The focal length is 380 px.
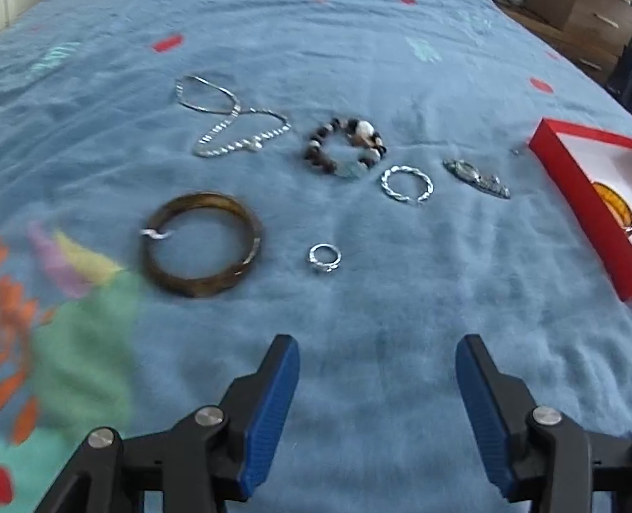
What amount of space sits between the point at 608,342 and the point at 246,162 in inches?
11.66

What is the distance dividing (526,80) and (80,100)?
602mm

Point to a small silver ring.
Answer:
[325, 257]

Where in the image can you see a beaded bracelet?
(345, 146)

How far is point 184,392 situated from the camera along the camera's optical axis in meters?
0.178

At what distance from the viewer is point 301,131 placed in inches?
11.98

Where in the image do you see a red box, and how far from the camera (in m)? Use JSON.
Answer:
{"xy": [596, 223], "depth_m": 0.263}

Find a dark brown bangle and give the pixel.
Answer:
(202, 252)

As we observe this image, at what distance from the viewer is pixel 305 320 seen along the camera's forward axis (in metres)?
0.210

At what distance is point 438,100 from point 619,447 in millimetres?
383

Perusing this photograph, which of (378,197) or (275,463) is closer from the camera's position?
(275,463)

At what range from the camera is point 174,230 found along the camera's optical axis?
23.4 centimetres

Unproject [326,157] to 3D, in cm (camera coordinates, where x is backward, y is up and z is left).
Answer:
(-28.3, 7.5, -0.7)

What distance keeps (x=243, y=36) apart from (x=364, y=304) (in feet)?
1.257

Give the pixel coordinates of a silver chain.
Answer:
[234, 115]

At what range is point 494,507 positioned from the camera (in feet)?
0.488

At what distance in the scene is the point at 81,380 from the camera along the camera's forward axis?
17.2cm

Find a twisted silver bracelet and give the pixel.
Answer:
[407,183]

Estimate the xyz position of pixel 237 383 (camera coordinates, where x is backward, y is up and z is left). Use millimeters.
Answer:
(-95, -33, 21)

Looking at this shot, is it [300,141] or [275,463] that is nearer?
[275,463]

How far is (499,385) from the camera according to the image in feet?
0.276

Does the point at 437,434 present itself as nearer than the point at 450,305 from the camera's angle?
Yes

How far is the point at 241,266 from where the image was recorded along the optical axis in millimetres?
219
